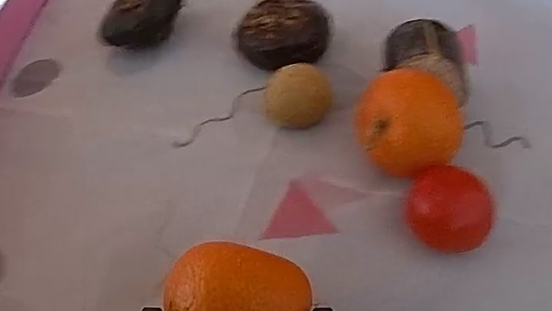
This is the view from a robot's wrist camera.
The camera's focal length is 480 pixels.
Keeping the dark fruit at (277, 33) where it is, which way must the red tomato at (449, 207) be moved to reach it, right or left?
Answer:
left
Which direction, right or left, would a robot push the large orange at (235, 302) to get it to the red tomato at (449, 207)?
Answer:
right
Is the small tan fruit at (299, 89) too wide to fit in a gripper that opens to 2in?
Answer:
no
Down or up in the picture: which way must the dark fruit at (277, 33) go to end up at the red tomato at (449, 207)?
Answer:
down
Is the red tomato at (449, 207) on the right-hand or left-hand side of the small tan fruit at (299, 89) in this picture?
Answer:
right
